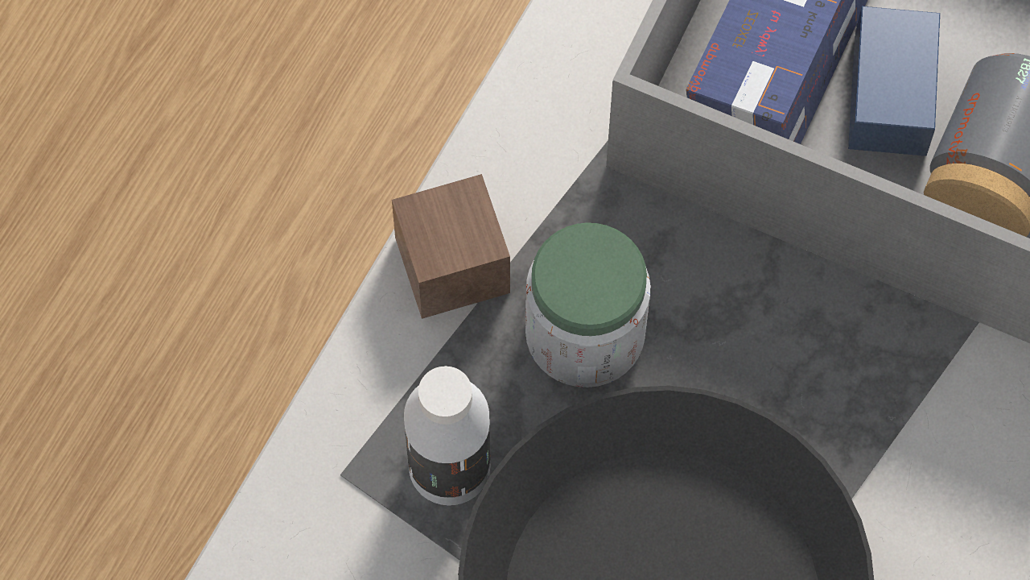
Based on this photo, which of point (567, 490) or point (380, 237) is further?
point (380, 237)

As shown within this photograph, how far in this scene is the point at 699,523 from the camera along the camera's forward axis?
1655 millimetres

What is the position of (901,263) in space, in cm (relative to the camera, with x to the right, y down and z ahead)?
(23.4, -1.6, 168.5)

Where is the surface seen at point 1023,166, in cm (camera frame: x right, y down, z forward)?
(30.5, -7.4, 166.9)

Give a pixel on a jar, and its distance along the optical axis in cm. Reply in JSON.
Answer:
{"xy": [988, 146], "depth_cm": 167.1}

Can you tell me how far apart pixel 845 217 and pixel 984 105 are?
0.372 ft

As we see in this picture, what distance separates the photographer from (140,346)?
2.584 meters

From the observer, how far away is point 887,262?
5.553ft

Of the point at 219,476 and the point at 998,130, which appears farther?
the point at 219,476

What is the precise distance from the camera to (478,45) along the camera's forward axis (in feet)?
8.880

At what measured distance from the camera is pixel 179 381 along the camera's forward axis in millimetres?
2571

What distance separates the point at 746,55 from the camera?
1.695 meters

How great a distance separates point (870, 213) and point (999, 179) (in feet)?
0.282

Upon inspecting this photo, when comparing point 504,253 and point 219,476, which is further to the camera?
point 219,476

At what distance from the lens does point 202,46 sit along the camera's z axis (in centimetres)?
270.6

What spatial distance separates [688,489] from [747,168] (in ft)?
0.640

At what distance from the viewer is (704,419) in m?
1.654

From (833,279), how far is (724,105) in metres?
0.131
